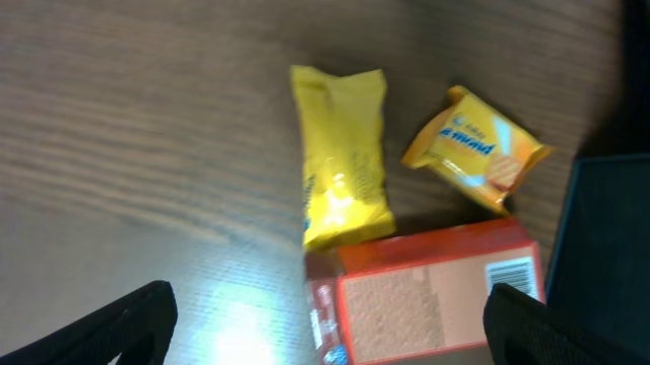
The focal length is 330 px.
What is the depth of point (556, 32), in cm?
23.8
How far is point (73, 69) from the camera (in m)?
0.226
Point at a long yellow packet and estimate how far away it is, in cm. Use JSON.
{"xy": [348, 217], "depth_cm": 20.9}
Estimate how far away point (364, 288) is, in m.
0.194
